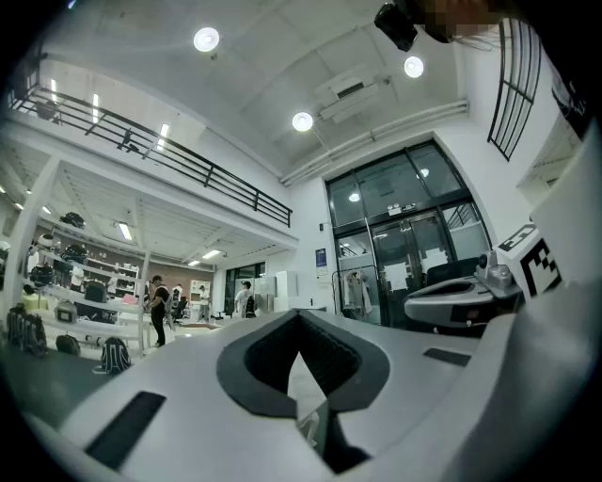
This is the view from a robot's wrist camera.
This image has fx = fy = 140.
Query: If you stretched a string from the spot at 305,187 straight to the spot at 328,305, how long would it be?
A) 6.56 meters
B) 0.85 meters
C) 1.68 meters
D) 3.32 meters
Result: D)
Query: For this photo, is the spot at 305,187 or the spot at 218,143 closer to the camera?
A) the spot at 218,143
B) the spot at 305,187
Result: A)
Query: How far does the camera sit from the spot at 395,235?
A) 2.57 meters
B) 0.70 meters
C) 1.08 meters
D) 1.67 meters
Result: A)
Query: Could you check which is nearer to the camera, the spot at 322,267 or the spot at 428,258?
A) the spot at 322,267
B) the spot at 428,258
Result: B)
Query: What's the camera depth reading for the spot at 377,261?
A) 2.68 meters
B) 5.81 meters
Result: A)
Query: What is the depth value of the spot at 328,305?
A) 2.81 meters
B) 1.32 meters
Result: A)
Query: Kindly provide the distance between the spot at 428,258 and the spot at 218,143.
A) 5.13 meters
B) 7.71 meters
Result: A)
